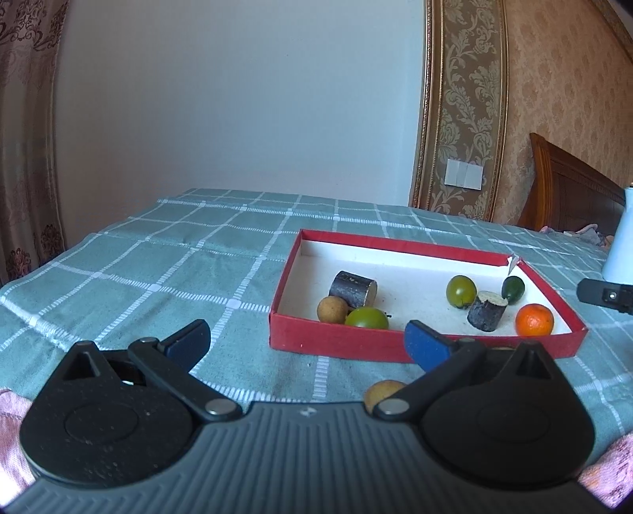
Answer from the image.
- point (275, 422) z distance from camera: 0.053 m
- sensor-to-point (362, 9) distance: 0.693 m
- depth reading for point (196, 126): 0.785 m
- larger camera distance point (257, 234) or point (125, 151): point (125, 151)
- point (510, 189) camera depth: 1.023 m
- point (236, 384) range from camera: 0.178 m
